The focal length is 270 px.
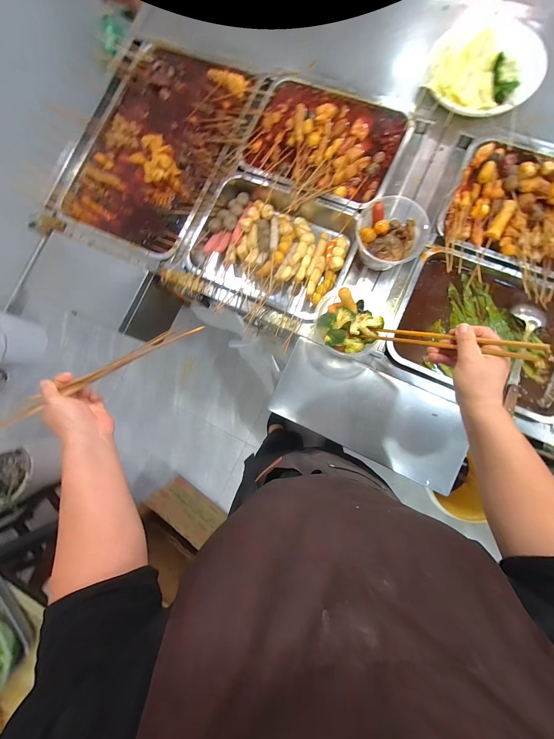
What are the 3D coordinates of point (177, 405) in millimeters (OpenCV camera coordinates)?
(-559, 203, 1508)

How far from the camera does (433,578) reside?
213 mm

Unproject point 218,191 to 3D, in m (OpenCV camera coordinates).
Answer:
(-0.151, -0.460, 0.696)

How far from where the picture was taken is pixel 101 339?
5.097ft

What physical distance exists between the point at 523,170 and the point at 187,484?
1.734m

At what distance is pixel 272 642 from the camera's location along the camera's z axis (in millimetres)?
176

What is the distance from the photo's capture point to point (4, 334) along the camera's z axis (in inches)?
54.03

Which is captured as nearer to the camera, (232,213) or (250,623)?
(250,623)

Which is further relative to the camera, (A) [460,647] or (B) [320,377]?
(B) [320,377]

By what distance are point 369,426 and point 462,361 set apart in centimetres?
25.3

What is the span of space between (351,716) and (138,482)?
1611 mm

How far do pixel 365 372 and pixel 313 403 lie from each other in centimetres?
13.6

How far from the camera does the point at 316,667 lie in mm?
159

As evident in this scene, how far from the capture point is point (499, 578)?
8.22 inches

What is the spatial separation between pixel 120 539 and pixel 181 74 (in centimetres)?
115.0

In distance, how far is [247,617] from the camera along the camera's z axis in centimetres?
19.2

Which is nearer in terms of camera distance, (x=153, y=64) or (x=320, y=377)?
(x=320, y=377)

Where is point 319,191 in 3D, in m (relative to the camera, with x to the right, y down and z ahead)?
(0.100, -0.418, 0.634)

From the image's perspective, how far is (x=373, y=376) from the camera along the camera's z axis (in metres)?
0.603

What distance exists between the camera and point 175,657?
16.7cm

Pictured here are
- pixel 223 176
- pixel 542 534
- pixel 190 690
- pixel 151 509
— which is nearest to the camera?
pixel 190 690

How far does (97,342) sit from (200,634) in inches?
67.59

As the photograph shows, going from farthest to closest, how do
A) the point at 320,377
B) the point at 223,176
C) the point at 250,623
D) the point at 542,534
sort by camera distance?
the point at 223,176 > the point at 320,377 > the point at 542,534 > the point at 250,623
